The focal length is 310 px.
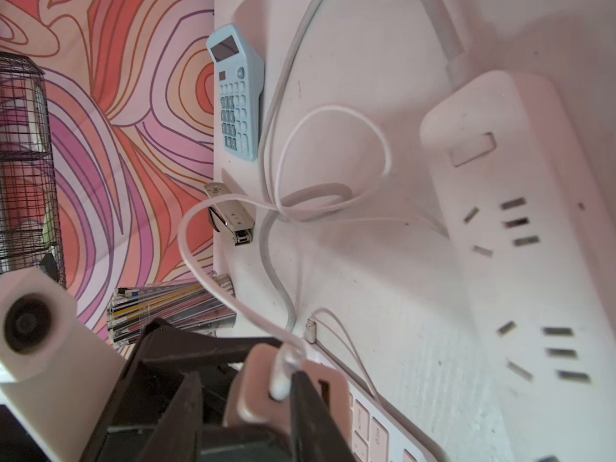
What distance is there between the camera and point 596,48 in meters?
0.127

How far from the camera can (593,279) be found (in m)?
0.115

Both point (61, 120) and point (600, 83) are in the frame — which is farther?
point (61, 120)

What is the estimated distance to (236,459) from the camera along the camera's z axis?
11.4 centimetres

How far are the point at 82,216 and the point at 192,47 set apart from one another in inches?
14.44

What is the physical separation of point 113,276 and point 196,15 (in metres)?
0.503

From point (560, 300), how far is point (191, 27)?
2.082ft

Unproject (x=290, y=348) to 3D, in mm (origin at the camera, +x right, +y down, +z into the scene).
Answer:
(-8, 41, 117)

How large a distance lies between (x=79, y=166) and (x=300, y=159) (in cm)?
44.0

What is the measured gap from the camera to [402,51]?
0.632 ft

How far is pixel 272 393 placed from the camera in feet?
0.379

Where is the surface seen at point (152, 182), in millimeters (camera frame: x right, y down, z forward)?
(-309, -90, 554)

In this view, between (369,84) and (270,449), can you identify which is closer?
(270,449)

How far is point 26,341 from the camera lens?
4.22 inches

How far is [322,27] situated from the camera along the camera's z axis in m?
0.256

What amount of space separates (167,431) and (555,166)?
14.3 centimetres

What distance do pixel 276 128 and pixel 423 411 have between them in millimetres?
266

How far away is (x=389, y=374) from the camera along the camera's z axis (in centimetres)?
22.3

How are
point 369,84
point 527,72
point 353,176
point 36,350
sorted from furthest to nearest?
point 353,176, point 369,84, point 527,72, point 36,350

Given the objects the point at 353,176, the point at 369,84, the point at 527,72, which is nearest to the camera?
the point at 527,72

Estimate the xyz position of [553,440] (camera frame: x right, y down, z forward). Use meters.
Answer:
(0.082, 0.066, 0.127)

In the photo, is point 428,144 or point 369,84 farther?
point 369,84

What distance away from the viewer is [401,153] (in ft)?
0.655
